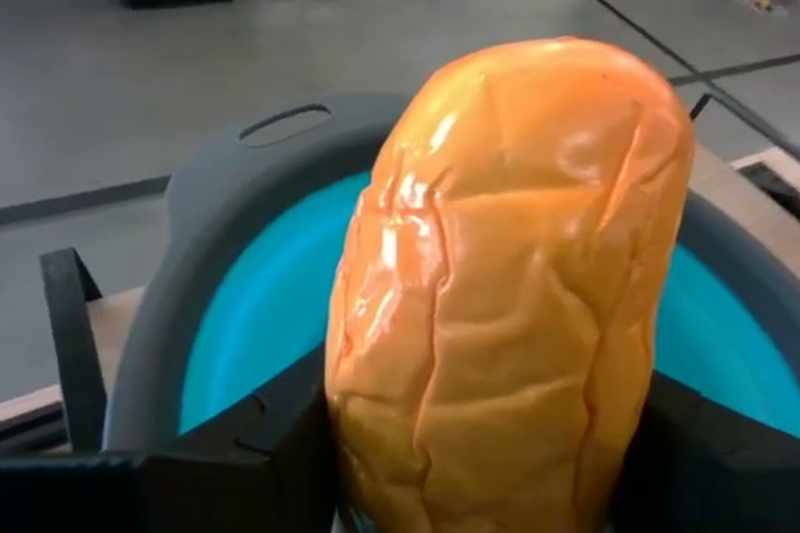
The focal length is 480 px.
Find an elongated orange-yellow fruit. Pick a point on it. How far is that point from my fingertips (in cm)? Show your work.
Where the fingertips would meet: at (462, 354), depth ≈ 11.0 cm
Elongated orange-yellow fruit: at (517, 219), depth ≈ 6.2 cm
Forward = object depth - fingertip depth = 6.2 - 11.0 = -4.8 cm
Right of the fingertips ≈ 0.3 cm
Down from the fingertips ≈ -2.6 cm
Distance = sqrt(forward^2 + right^2 + down^2) = sqrt((-4.8)^2 + 0.3^2 + (-2.6)^2) = 5.5 cm
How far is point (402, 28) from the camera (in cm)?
236.9
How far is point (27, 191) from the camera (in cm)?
140.6
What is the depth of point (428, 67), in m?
2.191
